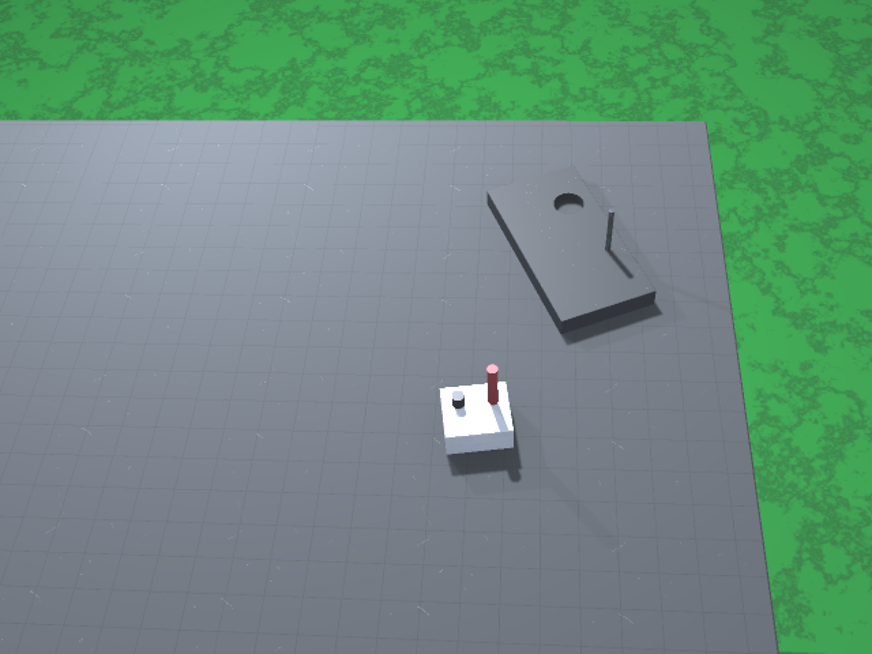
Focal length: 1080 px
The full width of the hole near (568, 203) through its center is 3cm.
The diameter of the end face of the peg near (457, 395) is 1cm.
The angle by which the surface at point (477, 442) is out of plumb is 0 degrees.
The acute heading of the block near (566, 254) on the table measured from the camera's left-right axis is 70 degrees.
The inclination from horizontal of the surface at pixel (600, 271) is 0 degrees.
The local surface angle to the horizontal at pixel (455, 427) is 0 degrees.
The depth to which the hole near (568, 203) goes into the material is 1cm.
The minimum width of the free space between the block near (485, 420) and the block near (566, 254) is 9cm.
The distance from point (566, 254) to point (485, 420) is 22cm.
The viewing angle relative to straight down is 39 degrees.
